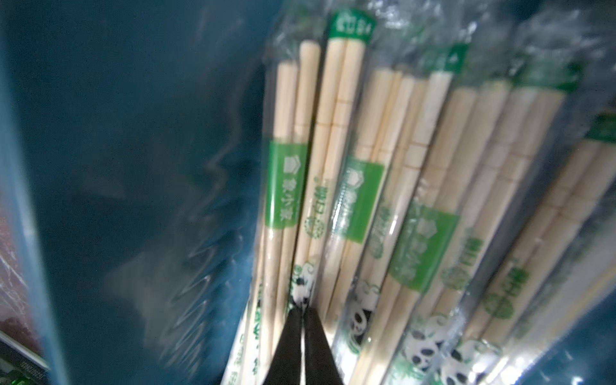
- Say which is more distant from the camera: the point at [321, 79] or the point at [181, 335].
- the point at [181, 335]
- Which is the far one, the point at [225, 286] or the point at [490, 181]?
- the point at [225, 286]
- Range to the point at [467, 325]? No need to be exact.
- 8 centimetres
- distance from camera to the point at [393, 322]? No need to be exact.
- 8 centimetres
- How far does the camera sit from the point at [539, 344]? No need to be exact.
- 7 centimetres
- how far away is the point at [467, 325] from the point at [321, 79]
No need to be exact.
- 9 centimetres
